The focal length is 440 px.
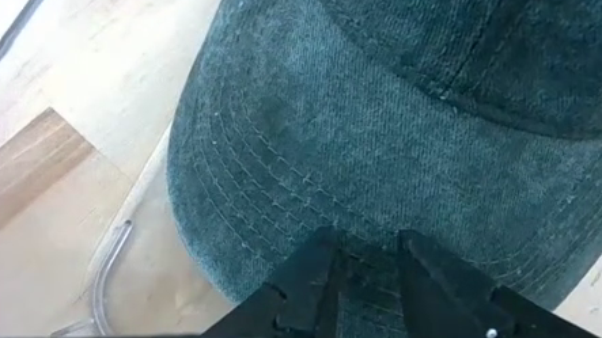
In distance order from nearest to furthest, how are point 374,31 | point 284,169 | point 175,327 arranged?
point 374,31, point 284,169, point 175,327

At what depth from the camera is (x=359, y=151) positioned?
10.4 centimetres

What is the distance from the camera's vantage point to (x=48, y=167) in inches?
5.98

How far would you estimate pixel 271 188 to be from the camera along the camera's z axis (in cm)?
11.7

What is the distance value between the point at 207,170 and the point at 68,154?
0.06 meters

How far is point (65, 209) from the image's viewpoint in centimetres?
15.0

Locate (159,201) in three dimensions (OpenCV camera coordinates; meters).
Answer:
(-0.048, 0.011, 0.154)

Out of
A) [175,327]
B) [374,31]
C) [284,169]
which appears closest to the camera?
[374,31]

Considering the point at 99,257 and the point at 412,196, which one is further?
the point at 99,257

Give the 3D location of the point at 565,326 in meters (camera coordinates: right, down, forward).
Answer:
(0.038, 0.023, 0.060)

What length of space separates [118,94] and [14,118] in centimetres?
3.4

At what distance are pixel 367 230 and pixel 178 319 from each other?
77mm

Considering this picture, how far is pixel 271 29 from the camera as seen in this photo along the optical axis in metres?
0.11

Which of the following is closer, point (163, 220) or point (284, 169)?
point (284, 169)

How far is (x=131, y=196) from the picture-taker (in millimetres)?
153

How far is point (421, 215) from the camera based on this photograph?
0.341ft

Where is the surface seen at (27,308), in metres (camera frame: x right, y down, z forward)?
(-0.086, 0.045, 0.144)

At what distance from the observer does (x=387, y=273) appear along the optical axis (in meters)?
0.11

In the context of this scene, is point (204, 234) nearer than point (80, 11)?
Yes

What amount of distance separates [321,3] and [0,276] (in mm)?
131

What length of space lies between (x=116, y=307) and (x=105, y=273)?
0.01 m

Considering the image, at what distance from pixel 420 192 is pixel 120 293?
10.5 cm

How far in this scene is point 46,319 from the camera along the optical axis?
14.4 centimetres
